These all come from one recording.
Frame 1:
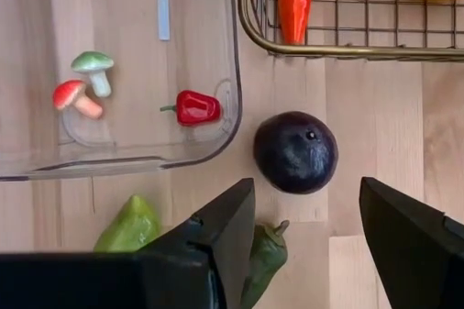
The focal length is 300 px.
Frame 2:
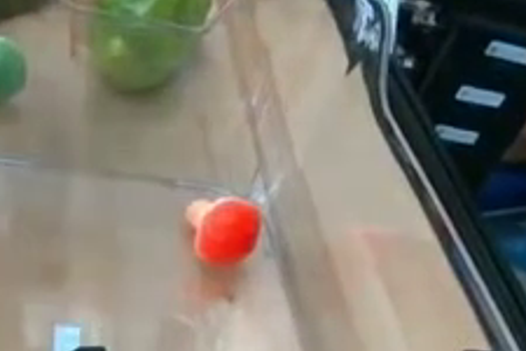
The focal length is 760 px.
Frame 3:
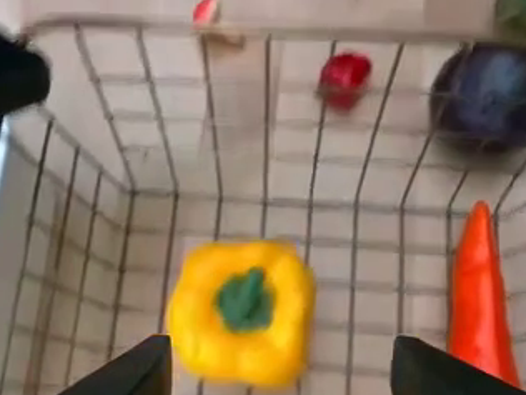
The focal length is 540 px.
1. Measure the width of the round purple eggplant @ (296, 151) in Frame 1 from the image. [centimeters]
6.6
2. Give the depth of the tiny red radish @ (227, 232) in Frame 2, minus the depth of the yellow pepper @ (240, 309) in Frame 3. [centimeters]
5.2
